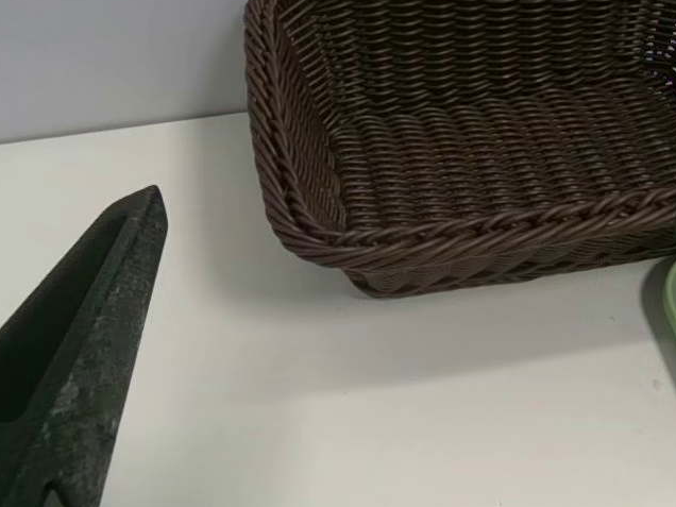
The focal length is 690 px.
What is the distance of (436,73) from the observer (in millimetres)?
427

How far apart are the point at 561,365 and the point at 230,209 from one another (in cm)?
21.1

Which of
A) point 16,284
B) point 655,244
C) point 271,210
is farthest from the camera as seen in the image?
point 16,284

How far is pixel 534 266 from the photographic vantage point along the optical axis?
1.172 feet

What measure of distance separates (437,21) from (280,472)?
266mm

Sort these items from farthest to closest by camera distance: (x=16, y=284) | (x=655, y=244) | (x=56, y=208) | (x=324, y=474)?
(x=56, y=208) > (x=16, y=284) > (x=655, y=244) > (x=324, y=474)

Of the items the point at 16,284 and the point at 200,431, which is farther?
the point at 16,284

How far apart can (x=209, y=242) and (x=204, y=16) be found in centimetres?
13.4

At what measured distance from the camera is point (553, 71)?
0.436 m

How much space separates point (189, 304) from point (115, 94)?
15.6 centimetres

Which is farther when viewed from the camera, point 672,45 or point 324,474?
point 672,45

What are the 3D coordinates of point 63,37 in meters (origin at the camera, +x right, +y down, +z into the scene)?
(-0.163, -0.128, 0.406)

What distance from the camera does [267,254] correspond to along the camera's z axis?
0.399 m

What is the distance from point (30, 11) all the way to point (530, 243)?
30.9 cm

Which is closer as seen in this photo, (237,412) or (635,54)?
(237,412)

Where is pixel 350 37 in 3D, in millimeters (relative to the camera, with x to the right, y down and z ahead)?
(8, -129, 403)

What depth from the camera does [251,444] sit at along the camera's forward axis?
33.8 centimetres

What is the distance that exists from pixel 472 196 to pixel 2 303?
0.276m

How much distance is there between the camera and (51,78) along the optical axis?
0.428m

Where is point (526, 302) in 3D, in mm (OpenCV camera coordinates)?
(102, 26, 367)

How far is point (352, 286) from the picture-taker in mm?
382

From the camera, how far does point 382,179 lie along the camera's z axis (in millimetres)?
409

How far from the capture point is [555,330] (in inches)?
14.04
